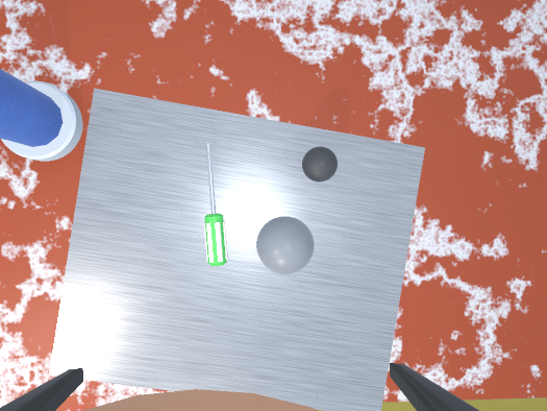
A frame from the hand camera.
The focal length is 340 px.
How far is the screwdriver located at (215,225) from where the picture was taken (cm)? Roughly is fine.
39 cm
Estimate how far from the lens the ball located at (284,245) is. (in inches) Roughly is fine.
14 in
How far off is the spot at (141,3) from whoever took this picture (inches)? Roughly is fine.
16 in
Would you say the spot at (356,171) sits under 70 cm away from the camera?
yes
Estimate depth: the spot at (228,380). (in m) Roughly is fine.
0.42 m
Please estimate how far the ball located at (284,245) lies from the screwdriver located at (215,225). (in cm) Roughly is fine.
9 cm
